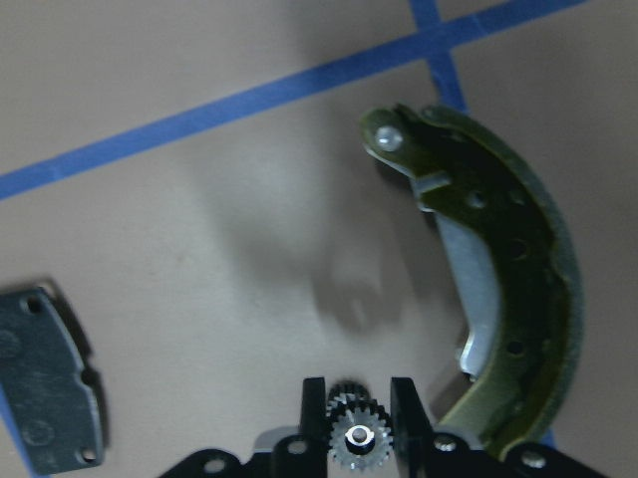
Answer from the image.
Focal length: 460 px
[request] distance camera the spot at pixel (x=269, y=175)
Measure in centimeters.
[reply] 19.9
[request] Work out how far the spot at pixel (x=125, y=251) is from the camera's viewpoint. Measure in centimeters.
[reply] 20.7
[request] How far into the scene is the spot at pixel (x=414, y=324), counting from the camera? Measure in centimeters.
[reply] 20.9
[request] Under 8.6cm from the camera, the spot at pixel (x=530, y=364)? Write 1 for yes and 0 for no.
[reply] 0
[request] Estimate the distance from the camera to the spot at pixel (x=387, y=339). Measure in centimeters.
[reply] 21.1
